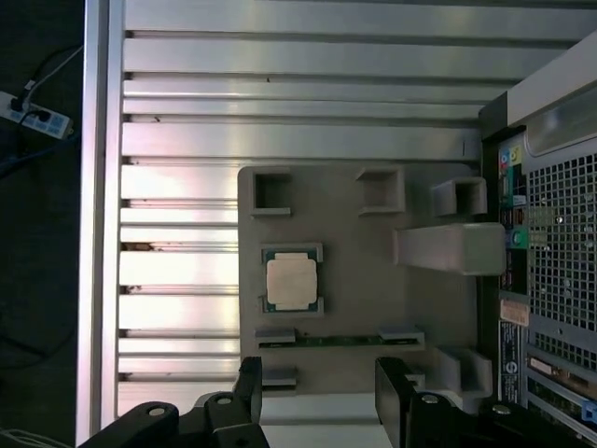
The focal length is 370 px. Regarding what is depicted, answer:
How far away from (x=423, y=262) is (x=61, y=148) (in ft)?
4.014

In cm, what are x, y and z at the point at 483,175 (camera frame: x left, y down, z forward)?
(-16.8, -4.9, 33.1)

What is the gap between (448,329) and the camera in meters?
0.337

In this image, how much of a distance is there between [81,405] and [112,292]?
0.341 ft

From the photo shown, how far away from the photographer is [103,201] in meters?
0.340

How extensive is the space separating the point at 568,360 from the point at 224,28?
0.389 meters

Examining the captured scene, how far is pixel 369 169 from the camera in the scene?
30.2 centimetres

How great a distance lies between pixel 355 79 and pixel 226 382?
1.003 feet

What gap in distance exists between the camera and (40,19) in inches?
45.37

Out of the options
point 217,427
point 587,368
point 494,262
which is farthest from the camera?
point 587,368

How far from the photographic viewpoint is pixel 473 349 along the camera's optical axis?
0.336 metres

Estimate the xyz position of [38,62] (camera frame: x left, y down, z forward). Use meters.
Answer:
(0.812, -0.526, 1.149)

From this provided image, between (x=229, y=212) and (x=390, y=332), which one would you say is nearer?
(x=390, y=332)

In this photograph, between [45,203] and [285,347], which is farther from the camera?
[45,203]

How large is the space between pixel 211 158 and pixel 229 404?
0.270 m

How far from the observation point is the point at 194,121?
0.343m

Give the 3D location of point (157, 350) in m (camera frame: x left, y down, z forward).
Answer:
(0.128, 0.110, 0.336)

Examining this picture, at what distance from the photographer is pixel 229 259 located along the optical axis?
338 mm

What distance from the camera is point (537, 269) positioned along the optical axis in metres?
0.281

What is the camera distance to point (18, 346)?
1.122m

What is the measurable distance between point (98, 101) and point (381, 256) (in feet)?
0.973

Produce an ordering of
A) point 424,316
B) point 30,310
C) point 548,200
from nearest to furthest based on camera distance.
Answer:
point 548,200
point 424,316
point 30,310

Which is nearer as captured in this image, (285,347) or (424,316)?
(285,347)
